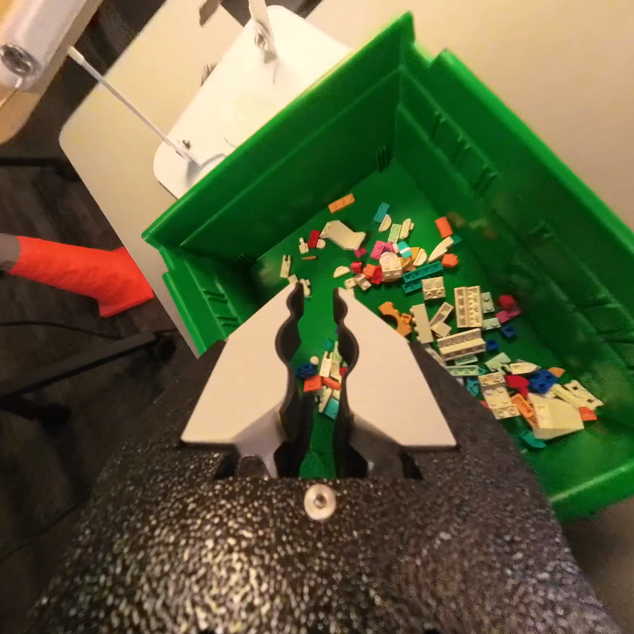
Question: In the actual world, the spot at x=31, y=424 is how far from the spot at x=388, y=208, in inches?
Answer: 77.8

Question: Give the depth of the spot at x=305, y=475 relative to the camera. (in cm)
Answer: 19.1

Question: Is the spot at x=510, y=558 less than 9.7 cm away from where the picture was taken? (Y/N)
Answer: Y

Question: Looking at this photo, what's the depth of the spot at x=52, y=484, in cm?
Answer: 128.9

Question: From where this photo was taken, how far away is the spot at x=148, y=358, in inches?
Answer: 47.4

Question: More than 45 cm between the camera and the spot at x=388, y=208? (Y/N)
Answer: N

